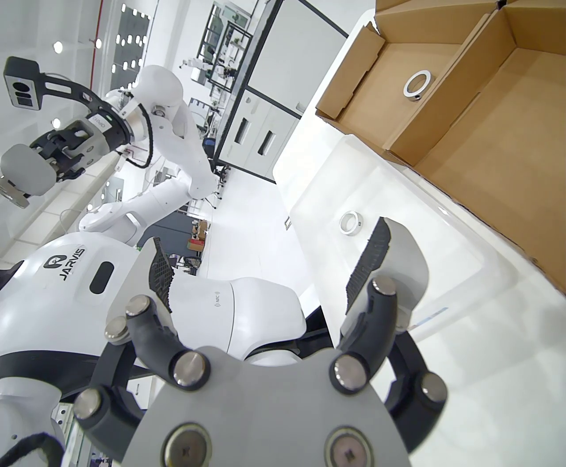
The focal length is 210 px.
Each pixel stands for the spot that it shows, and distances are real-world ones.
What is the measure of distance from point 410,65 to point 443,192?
30.4 cm

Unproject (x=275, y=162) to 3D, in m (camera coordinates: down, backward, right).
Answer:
(-0.323, -1.097, 0.011)

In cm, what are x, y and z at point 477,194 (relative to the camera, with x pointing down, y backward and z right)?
(-3.7, -24.6, 25.6)

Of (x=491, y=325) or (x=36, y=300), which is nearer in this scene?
(x=491, y=325)

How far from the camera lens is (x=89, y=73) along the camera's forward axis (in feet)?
15.560

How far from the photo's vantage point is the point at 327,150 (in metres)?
0.581

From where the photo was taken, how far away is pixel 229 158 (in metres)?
1.034

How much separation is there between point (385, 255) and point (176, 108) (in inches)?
16.82

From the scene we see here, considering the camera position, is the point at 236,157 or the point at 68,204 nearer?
the point at 236,157

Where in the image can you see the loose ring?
(350, 223)

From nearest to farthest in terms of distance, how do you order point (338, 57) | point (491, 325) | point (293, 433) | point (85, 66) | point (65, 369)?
point (293, 433)
point (491, 325)
point (65, 369)
point (338, 57)
point (85, 66)

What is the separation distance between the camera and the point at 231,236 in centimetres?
377.7

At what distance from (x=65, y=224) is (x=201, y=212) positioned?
2.992m

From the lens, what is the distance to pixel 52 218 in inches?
177.48

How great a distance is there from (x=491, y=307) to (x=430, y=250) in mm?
93

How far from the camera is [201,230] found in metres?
4.596

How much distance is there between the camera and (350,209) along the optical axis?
0.442m

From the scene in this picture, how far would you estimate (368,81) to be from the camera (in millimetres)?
497
